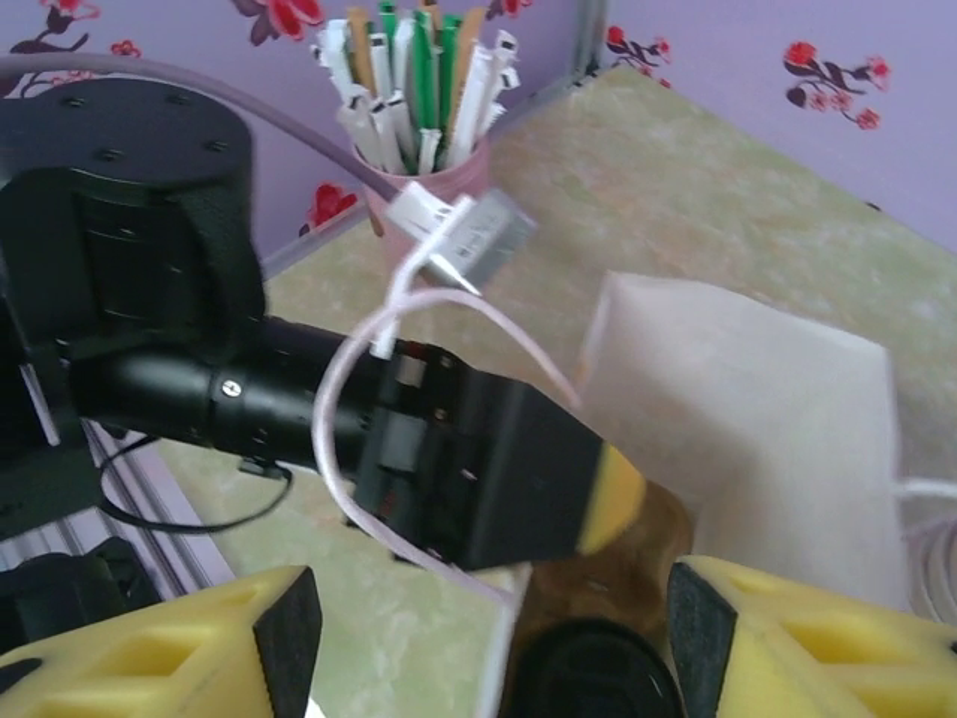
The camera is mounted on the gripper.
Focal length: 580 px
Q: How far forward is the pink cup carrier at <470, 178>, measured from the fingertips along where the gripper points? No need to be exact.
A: 0.41 metres
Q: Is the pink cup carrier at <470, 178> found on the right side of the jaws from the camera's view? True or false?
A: False
